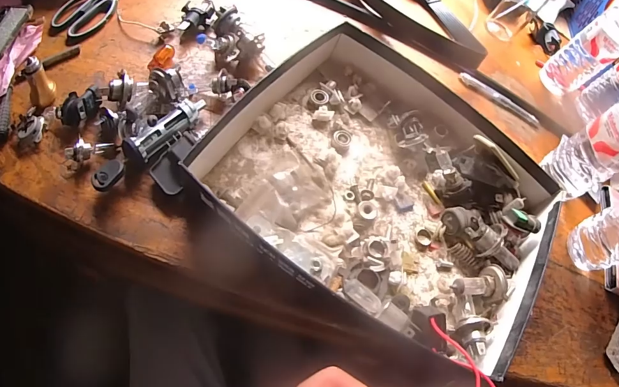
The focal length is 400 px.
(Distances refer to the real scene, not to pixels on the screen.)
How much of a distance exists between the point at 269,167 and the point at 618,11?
541mm

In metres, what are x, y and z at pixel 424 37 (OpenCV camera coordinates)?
(0.141, -0.216, 0.491)

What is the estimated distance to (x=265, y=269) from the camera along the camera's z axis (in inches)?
12.78

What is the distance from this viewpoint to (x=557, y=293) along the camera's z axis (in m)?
0.382

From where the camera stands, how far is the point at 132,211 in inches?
12.90

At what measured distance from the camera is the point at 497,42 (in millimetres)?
564

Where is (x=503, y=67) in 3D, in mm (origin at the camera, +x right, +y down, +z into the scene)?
(284, -209, 540)

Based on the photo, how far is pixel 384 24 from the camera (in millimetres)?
494

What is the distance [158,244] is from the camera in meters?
0.322

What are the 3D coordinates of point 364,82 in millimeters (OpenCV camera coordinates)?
(57, -126, 430)

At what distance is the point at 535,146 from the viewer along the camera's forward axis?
489 millimetres

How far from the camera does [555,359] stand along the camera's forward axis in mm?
341

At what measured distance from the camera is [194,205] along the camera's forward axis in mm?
341

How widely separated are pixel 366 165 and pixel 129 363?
16.63 inches

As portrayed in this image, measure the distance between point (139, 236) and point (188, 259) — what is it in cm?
5.0
